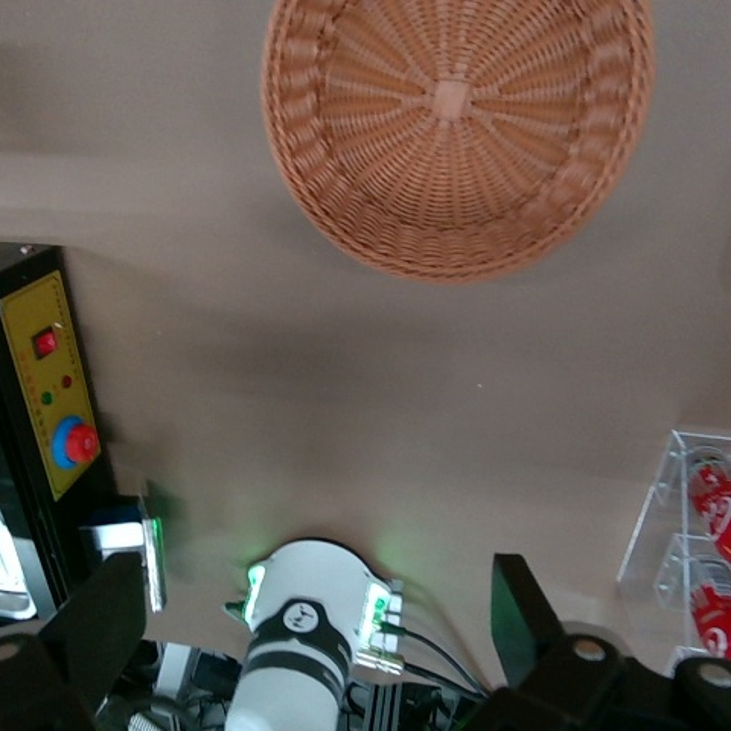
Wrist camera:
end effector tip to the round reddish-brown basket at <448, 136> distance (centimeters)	43.3
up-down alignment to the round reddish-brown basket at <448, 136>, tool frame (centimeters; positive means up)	19.6
